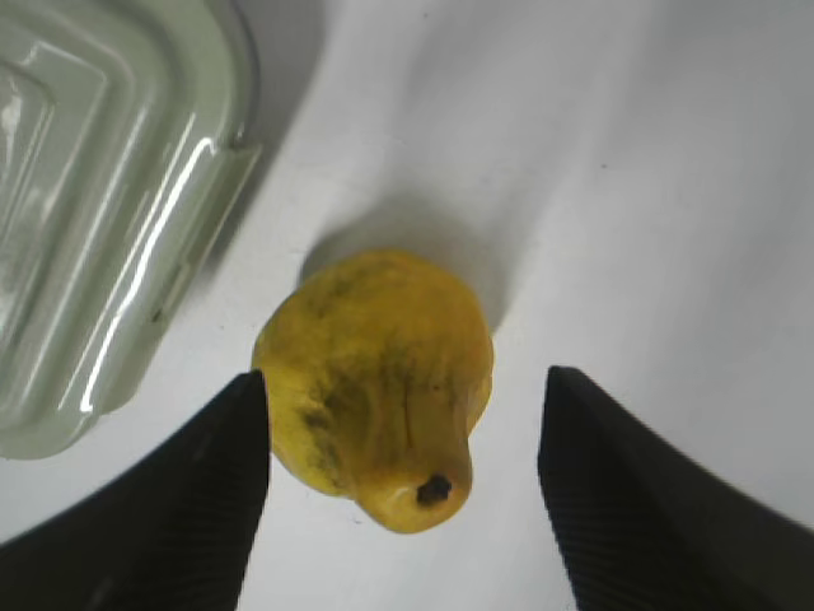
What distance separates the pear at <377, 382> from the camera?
It's about 14.8 centimetres away.
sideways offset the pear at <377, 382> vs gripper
Approximately 0.6 centimetres left.
